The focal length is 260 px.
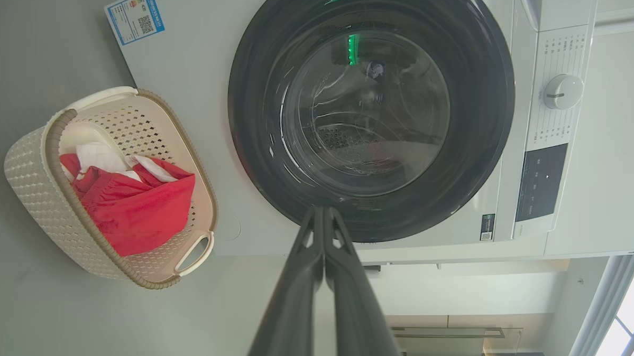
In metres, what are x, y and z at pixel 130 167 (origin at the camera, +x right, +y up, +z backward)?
(-0.333, 0.018, -0.460)

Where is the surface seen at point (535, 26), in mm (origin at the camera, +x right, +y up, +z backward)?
(313, 218, -362)

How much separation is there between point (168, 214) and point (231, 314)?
1.585 feet

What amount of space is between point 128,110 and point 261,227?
335 mm

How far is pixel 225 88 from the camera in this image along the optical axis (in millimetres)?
483

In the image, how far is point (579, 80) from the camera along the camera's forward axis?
36.8 cm

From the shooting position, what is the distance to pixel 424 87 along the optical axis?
461 millimetres

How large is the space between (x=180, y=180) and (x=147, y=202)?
65 mm

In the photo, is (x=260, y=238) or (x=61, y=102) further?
(x=260, y=238)

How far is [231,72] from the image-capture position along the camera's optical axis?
0.452 m

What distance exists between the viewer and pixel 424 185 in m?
0.489

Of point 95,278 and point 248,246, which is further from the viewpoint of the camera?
point 248,246

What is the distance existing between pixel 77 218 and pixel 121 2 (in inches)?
15.87

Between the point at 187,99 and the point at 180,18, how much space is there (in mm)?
137

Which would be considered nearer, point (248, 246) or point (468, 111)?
point (468, 111)

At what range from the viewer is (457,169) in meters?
0.456

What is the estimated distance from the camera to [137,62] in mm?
483

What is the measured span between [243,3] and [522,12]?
422 millimetres

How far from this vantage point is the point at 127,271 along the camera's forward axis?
310mm

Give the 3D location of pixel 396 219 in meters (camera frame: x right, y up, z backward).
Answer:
(0.158, -0.084, -0.514)

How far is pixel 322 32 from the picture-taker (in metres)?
0.437
